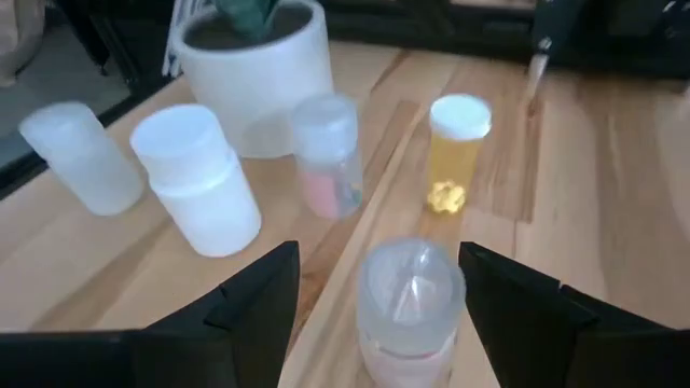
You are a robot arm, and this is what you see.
does the tool need to go right to center on the bottle at (60,129)
Answer yes or no.

no

Left/right offset of the white ribbed cap at (185,154) with respect to the end effector?

left: 7.7 centimeters

Camera frame question: should the TCP go up or down to point at the white pot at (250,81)?

up

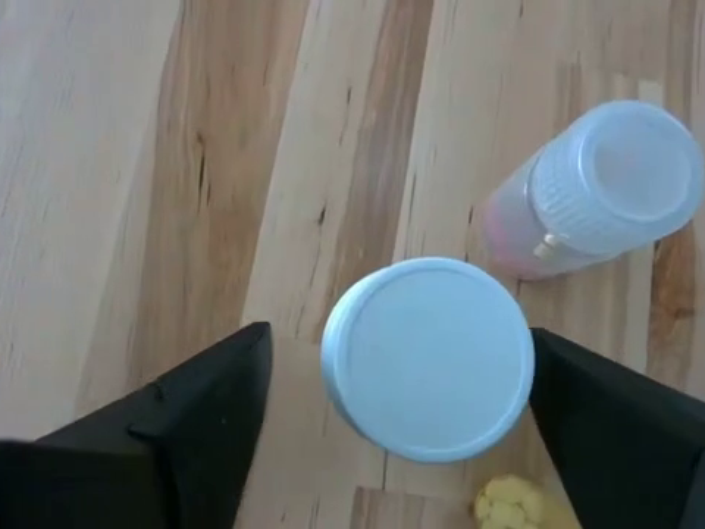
does the tool need to go right to center on the pale translucent pill bottle at (602,193)
Answer yes or no.

yes

Camera frame question: should the TCP go up or down to point at the pale translucent pill bottle at (602,193)?

up

